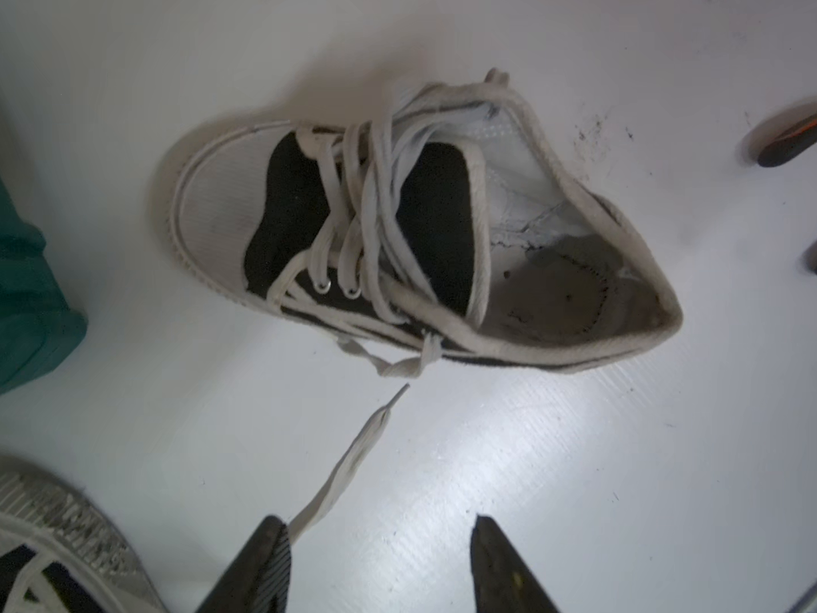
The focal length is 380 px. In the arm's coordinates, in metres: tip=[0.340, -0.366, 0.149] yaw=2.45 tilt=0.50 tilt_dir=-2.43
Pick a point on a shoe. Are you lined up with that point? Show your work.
Shoe: at (427, 232)
Spot straight below the gripper: (359, 416)
Error right in the image ~ 0.022 m
Error up in the image ~ 0.082 m
Image right, in the arm's axes = (cos(yaw), sin(yaw)) = (cos(2.45), sin(2.45)) = (-0.770, 0.638)
Image up, in the arm's axes = (-sin(yaw), cos(yaw)) = (-0.638, -0.770)
Move = error right * image right + error up * image up = 0.022 * (-0.770, 0.638) + 0.082 * (-0.638, -0.770) = (-0.069, -0.049) m
Target = tip + move = (0.340, -0.366) + (-0.069, -0.049) = (0.271, -0.415) m
Distance to move = sqrt((-0.069)**2 + (-0.049)**2) = 0.085 m
Lined up (within 0.02 m)? 0.085 >= 0.02, so no
